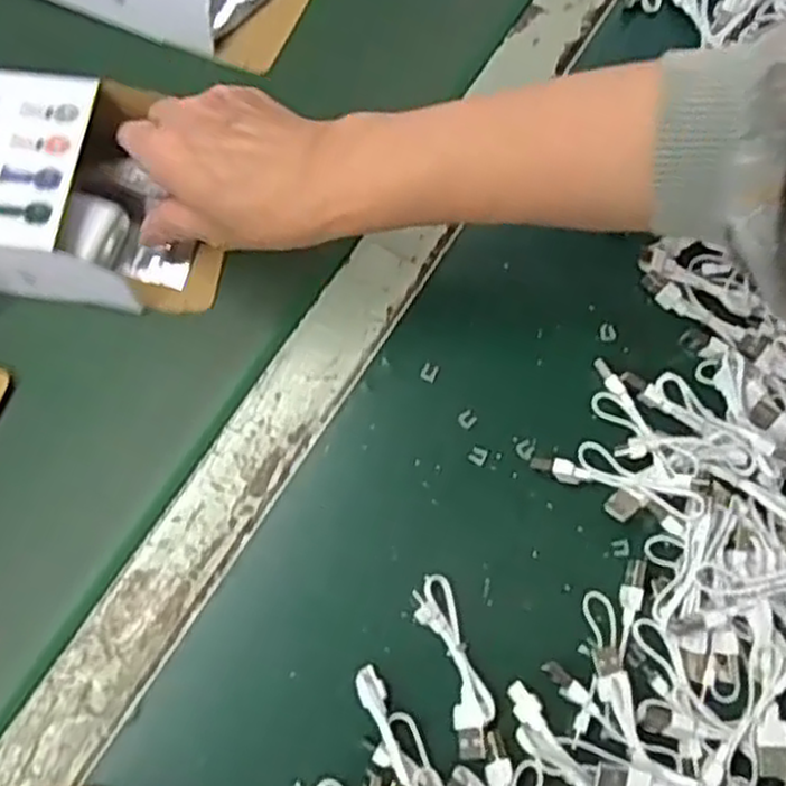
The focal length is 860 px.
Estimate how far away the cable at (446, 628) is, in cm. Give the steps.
Edge pixels: (428, 577), (487, 761)
Real size ≈ 8.6 cm
Apparent size = √((487 - 428)² + (761 - 577)²) = 193 px
Depth = focal length · real size / apparent size = 860 · 8.6 / 193 = 38.3 cm
